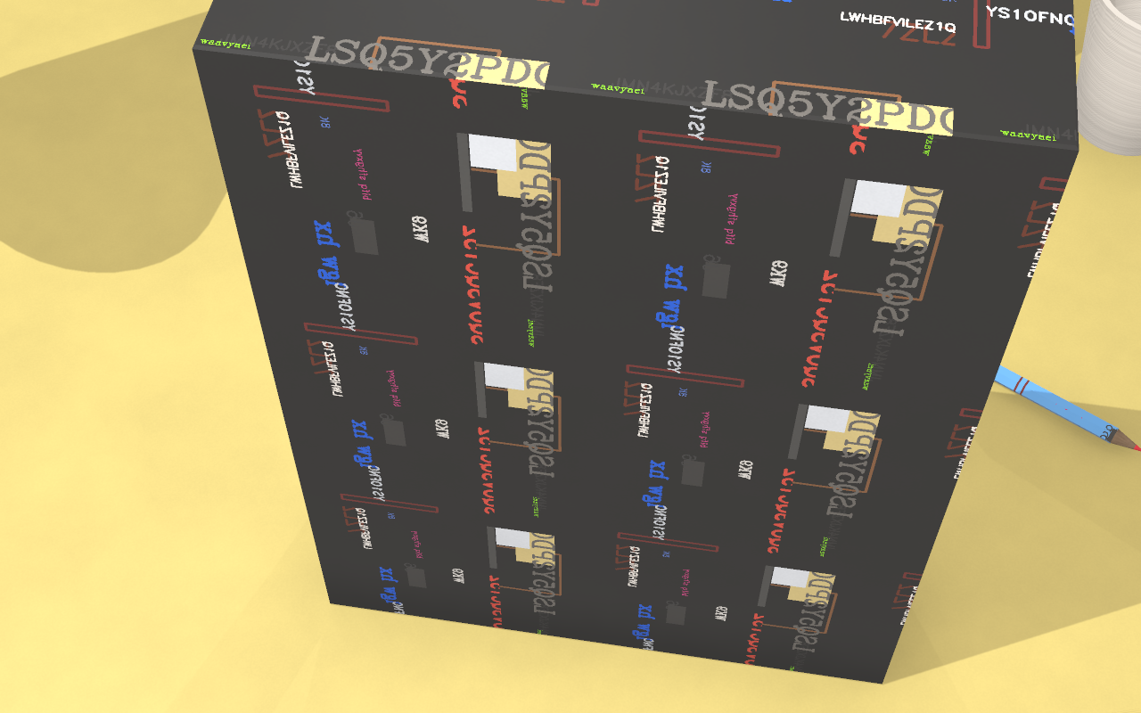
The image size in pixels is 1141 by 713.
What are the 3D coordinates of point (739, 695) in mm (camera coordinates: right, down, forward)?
(63, 127, 606)

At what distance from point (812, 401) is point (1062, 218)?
0.327 metres

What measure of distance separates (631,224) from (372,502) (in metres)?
0.183

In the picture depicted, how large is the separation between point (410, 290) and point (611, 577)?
16.3cm

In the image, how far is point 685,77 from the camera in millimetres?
388

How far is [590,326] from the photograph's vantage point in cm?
45.9

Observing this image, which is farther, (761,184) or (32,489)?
(32,489)

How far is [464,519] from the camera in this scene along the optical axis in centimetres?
55.8

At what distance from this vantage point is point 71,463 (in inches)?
26.22

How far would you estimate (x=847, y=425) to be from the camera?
18.80 inches

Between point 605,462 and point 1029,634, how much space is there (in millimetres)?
210

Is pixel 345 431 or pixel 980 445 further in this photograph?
pixel 980 445

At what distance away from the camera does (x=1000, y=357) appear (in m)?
0.441

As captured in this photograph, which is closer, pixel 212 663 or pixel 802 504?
pixel 802 504

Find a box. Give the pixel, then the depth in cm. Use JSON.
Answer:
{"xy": [640, 297], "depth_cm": 44.4}

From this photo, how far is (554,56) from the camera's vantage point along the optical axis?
0.392 metres

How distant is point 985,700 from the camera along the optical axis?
0.605m

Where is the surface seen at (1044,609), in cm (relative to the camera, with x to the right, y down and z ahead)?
(18.4, 9.8, 62.7)
